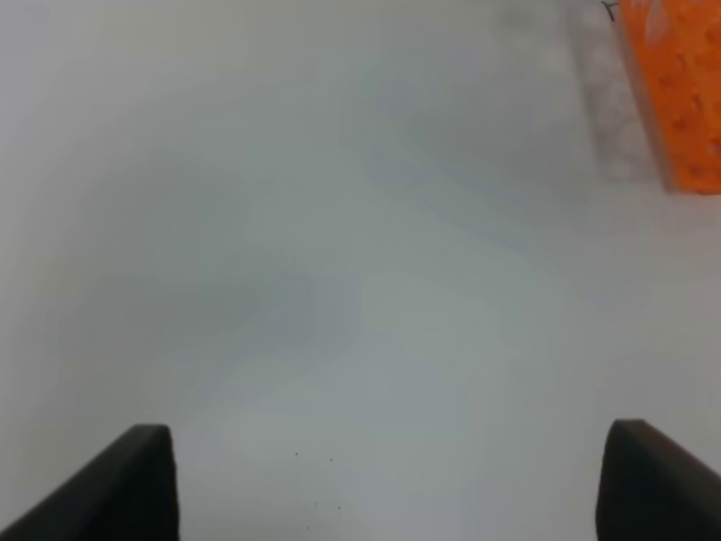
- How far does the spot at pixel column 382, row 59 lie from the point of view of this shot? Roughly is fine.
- That's 19 inches.
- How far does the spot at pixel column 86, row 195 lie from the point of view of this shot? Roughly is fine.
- That's 17 inches.
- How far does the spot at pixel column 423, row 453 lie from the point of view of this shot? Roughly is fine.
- That's 14 inches.
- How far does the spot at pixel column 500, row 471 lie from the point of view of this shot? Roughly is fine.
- That's 14 inches.
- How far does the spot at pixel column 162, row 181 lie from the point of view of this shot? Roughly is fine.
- That's 17 inches.
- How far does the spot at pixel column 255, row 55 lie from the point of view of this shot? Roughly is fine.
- That's 19 inches.
